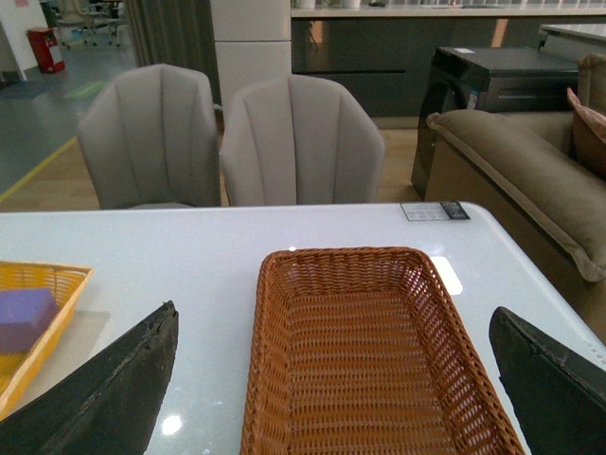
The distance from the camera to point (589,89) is 1354 mm.
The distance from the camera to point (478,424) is 378 mm.
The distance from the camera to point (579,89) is 1394 mm.
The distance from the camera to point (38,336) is 471 mm.
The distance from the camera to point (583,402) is 71 mm.
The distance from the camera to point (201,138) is 1097 mm.
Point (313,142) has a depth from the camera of 1027 mm.
